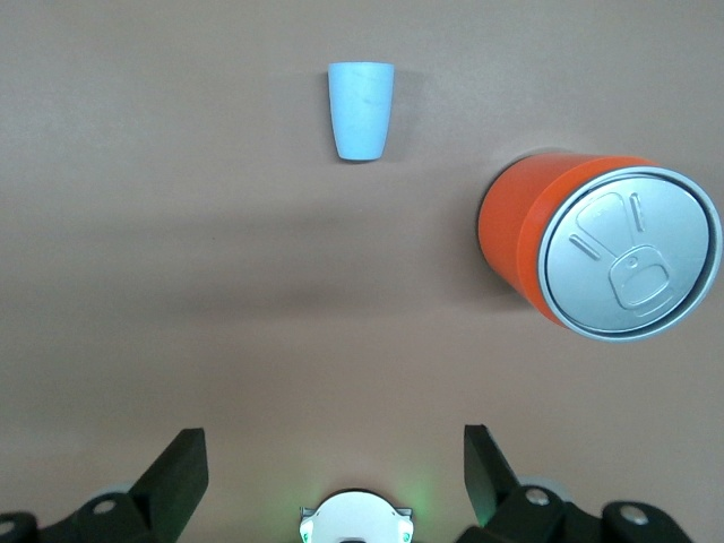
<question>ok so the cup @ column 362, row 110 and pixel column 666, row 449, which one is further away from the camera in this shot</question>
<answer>Pixel column 666, row 449.</answer>
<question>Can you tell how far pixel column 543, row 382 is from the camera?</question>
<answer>0.662 m.</answer>
